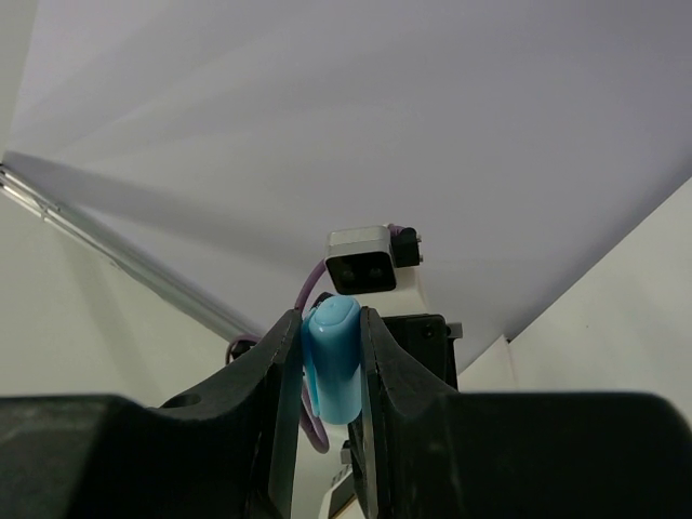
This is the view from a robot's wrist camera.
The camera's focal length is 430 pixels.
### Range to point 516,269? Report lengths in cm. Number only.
66.8

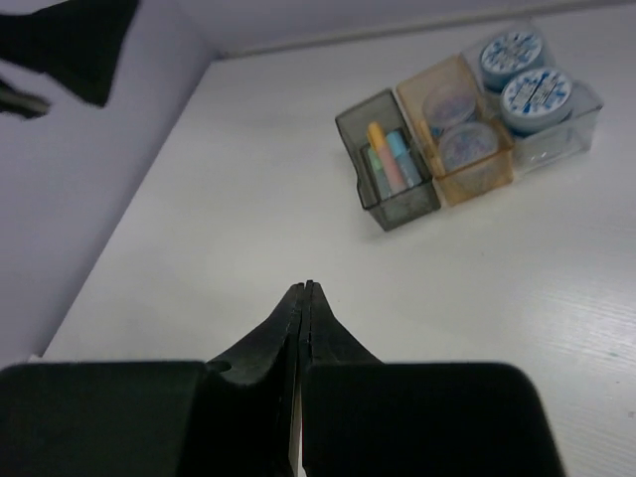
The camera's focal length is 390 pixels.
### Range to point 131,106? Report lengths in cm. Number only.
78.2

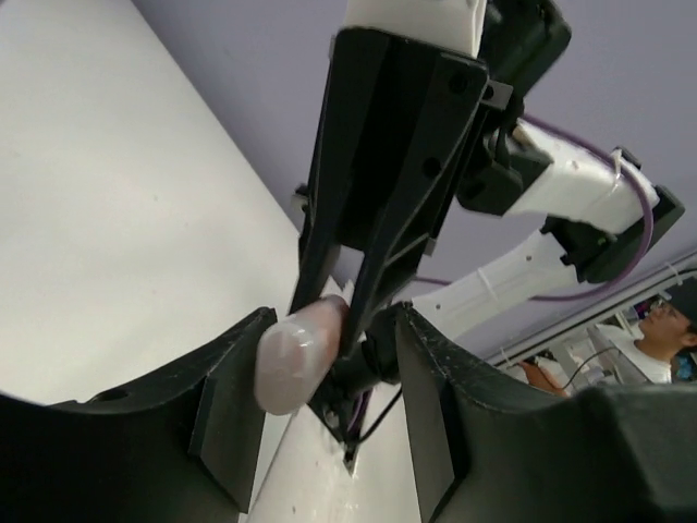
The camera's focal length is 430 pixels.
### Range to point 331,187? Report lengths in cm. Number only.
16.7

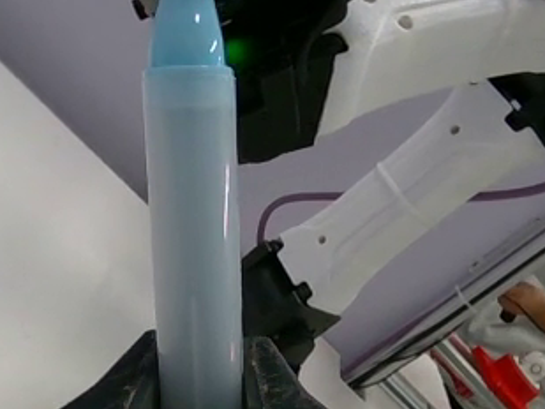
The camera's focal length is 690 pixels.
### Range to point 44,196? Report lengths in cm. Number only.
61.8

